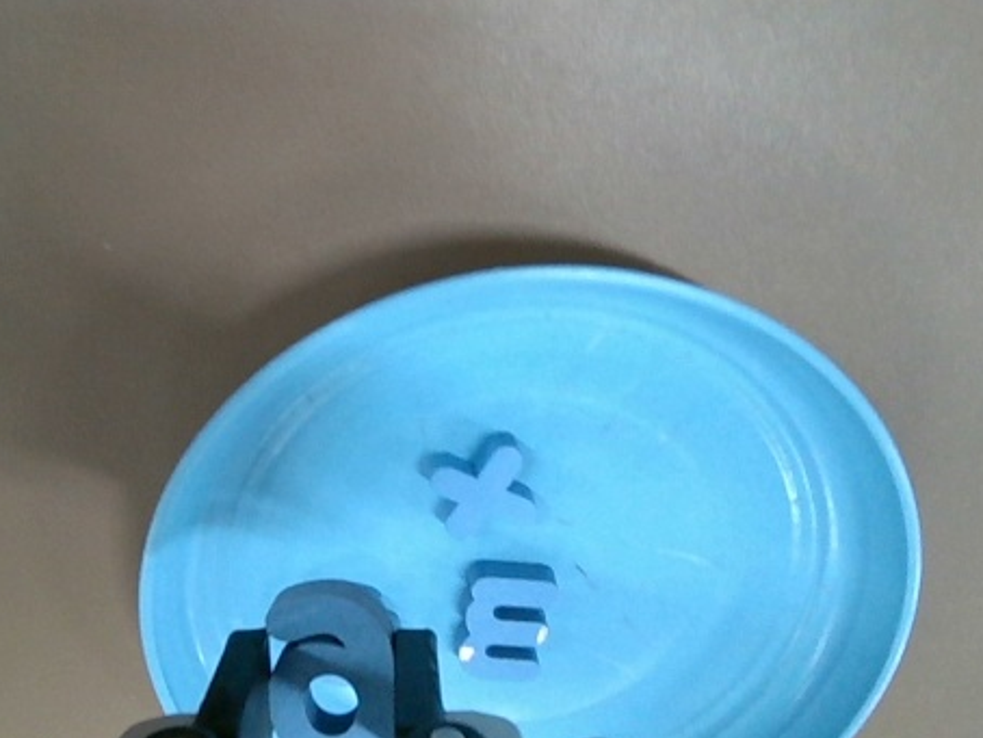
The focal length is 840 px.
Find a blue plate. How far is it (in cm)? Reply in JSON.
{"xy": [628, 436], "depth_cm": 21.0}
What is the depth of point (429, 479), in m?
0.213
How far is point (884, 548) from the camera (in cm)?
20.9
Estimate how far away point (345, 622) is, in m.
0.147
